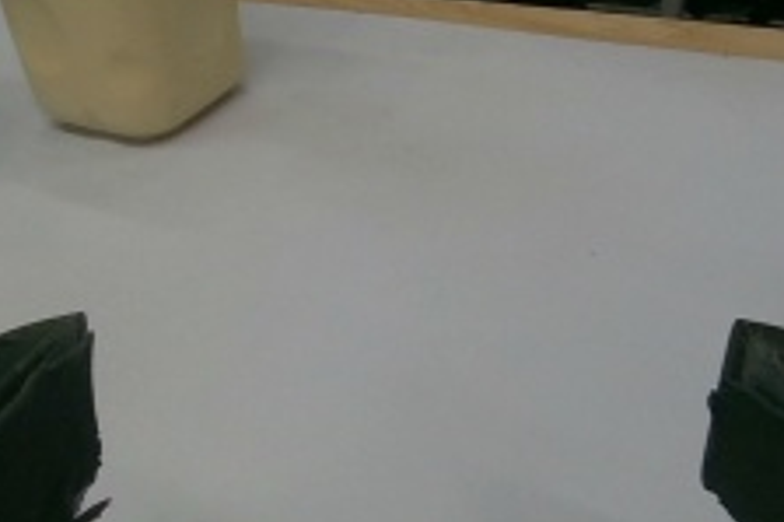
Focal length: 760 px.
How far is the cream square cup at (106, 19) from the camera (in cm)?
32.9
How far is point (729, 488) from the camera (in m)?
0.090
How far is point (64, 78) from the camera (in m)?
0.335
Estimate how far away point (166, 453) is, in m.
0.204
